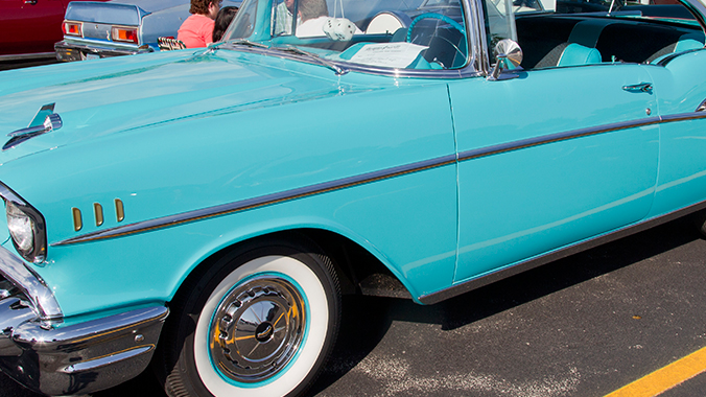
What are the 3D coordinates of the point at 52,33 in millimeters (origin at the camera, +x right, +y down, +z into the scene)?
(-3790, -2080, 9603)

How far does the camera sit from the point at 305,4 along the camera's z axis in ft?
11.8

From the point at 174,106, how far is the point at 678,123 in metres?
2.32

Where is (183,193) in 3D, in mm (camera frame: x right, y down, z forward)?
(-509, -15, 2297)

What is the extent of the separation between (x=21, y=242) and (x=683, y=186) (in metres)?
2.97

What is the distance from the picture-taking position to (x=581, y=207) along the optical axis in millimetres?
3267

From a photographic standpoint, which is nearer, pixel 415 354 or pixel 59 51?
pixel 415 354

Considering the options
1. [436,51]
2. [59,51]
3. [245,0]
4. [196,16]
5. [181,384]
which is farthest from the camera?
[59,51]

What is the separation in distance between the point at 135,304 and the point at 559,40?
2995 millimetres

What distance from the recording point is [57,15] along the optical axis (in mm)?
9590

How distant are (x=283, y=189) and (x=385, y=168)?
401 millimetres

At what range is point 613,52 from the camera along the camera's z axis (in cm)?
431

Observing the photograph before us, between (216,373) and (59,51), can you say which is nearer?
(216,373)

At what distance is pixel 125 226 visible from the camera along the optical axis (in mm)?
2217

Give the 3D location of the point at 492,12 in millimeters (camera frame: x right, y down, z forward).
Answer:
(574, -767, 3081)

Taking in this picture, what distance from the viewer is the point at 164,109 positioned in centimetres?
269

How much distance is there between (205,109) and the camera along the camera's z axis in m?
2.66

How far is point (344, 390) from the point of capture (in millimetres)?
2930

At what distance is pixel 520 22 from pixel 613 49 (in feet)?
1.82

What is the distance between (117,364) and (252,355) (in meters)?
0.52

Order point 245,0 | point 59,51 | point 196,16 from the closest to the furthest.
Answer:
point 245,0, point 196,16, point 59,51

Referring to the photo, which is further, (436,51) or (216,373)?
(436,51)

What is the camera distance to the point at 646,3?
611cm
